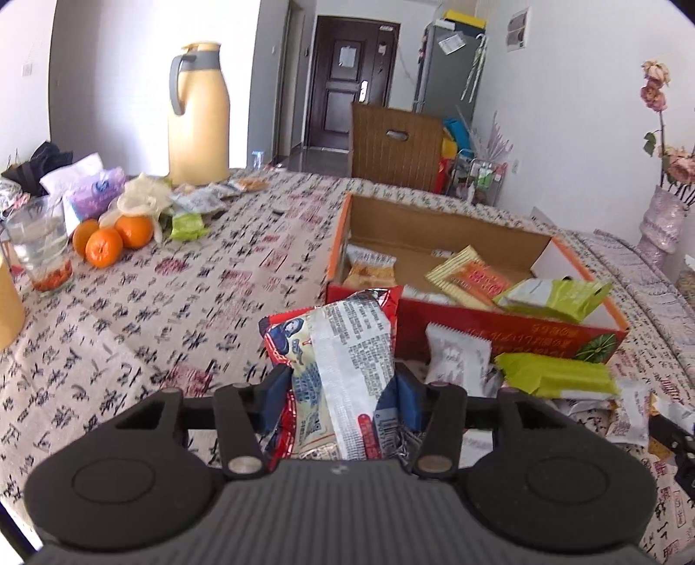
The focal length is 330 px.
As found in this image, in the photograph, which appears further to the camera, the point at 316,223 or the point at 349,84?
the point at 349,84

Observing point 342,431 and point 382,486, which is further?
point 342,431

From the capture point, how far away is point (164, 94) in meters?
2.232

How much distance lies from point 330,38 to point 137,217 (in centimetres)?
472.7

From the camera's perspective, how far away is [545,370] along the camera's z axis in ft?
0.732

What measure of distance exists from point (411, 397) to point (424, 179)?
1.266m

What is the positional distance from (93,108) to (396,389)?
3928mm

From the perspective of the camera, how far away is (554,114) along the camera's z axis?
123.7 cm

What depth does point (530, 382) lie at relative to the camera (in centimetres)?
21.9

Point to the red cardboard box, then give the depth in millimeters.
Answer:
(512, 334), 252 millimeters

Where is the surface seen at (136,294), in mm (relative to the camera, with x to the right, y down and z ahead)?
(-227, 3, 307)

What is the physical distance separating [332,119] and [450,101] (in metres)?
2.169

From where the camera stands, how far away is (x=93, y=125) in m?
2.372

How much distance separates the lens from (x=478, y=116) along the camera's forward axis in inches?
95.53

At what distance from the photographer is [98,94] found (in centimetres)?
217.7

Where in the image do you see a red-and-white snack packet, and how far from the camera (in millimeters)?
(343,348), 136 millimeters

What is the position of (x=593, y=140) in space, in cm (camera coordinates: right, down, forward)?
(105.8, -63.2, 94.6)

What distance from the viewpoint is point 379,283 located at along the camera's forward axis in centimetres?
35.3

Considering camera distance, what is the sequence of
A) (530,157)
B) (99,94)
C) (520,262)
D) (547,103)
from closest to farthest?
(520,262), (547,103), (530,157), (99,94)
